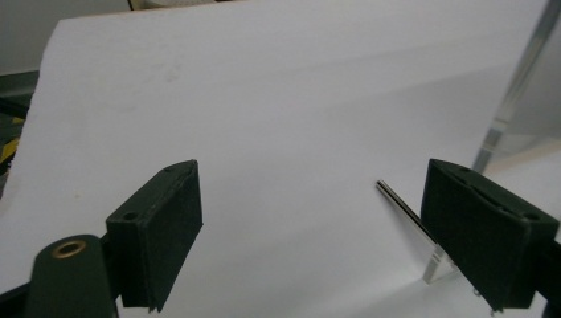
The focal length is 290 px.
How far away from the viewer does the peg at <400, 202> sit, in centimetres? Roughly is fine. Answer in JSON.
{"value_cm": 19}

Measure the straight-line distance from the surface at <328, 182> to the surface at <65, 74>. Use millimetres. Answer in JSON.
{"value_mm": 285}

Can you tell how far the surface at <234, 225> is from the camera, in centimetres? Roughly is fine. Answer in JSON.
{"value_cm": 18}

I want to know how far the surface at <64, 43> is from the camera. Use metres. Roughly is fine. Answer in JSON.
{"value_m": 0.33}

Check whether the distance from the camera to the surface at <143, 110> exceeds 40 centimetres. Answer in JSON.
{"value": false}

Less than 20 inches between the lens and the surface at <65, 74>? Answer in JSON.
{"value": true}

